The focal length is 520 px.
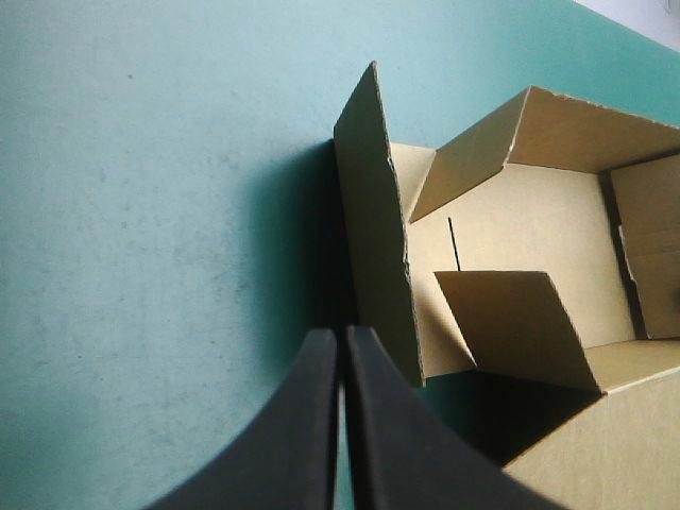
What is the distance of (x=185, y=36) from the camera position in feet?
1.108

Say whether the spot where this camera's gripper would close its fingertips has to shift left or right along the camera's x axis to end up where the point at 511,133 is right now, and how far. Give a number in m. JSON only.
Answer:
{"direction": "right", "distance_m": 0.104}

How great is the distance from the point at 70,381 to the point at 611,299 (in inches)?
17.95

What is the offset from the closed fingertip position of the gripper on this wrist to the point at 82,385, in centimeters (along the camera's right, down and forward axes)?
(-12.3, 4.3, 13.4)

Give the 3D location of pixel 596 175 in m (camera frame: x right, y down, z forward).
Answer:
(0.266, -0.054, 0.541)

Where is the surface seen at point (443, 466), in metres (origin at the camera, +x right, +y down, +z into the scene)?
(0.013, 0.030, 0.066)

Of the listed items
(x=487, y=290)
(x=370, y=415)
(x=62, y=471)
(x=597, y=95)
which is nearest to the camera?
(x=370, y=415)

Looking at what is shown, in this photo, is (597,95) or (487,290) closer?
(487,290)

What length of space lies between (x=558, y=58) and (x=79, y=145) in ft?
1.704

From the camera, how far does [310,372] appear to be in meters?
0.094

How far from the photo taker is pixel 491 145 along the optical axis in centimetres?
33.4

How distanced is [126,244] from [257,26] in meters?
0.185

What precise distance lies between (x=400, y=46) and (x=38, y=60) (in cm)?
28.1

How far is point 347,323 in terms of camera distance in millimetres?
346

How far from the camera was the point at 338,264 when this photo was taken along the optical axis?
0.354 meters

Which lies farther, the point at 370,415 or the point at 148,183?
the point at 148,183

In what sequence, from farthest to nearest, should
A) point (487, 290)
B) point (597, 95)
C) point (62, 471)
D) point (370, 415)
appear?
point (597, 95)
point (487, 290)
point (62, 471)
point (370, 415)

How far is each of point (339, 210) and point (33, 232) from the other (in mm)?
185

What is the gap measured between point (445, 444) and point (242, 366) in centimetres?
24.2

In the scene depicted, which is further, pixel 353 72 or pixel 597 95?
pixel 597 95

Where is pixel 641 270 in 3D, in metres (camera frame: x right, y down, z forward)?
(0.292, 0.040, 0.508)

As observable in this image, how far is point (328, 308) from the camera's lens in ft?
1.119

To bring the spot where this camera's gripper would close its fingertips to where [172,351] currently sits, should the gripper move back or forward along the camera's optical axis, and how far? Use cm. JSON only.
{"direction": "forward", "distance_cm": 16.1}

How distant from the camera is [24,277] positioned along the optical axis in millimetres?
252

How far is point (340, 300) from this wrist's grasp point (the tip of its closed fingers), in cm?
22.8

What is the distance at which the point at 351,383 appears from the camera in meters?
0.098

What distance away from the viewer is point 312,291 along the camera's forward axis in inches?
13.29
